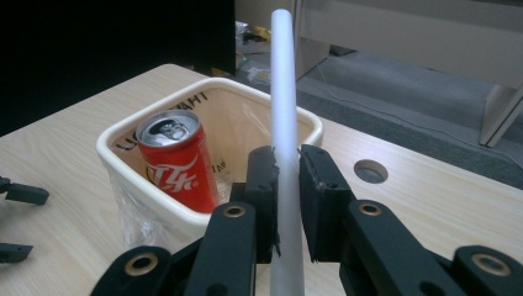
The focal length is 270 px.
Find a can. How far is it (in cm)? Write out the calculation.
Pixel: (169, 132)
Endpoints: (147, 173), (209, 155)
Apparent span = sqrt((209 - 147)**2 + (173 - 155)**2) = 65 px
Physical span ~ 5.5 cm
Distance from the camera = focal length * physical span / apparent span = 270 * 5.5 / 65 = 22.8 cm
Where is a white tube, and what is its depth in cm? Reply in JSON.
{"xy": [288, 264], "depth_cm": 8.0}
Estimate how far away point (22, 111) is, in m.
0.813
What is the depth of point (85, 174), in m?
0.393
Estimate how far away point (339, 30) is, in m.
1.489
